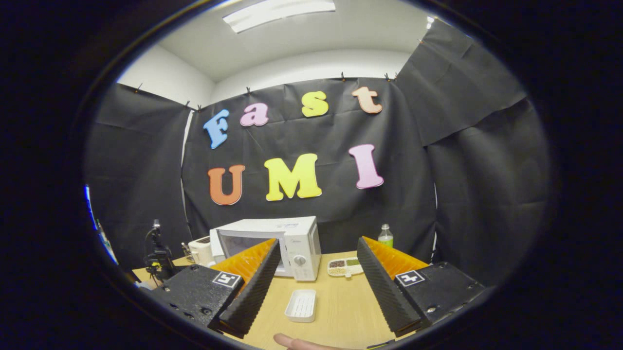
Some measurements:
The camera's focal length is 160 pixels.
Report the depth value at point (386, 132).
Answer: Close to 874 mm.
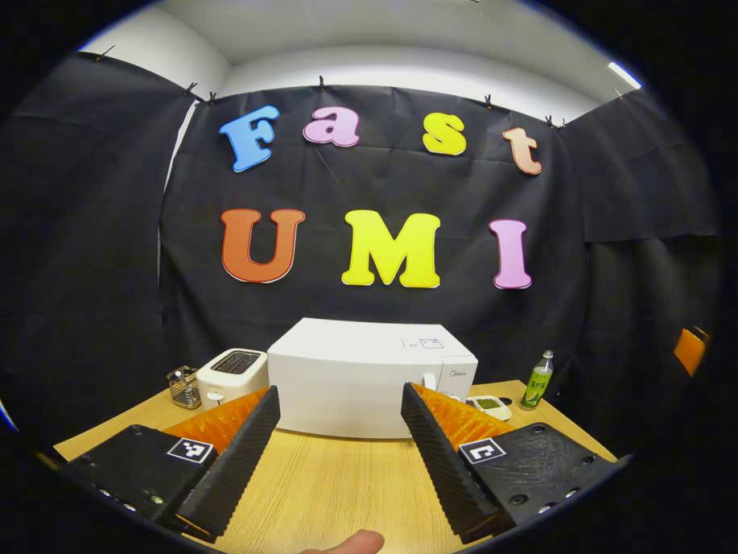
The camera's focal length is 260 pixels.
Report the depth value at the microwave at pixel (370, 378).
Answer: Close to 428 mm.
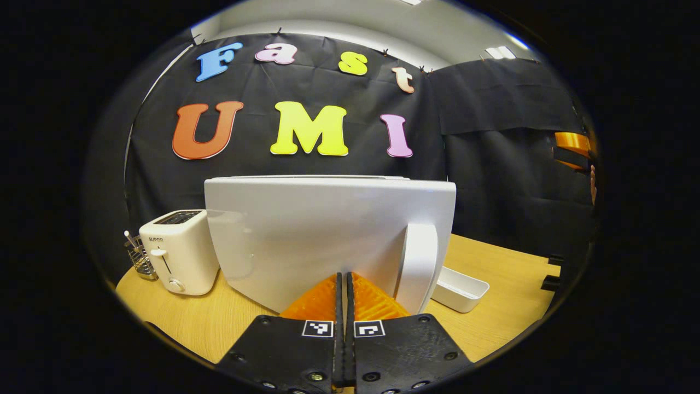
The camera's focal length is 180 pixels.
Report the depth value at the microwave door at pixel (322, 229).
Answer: Close to 142 mm.
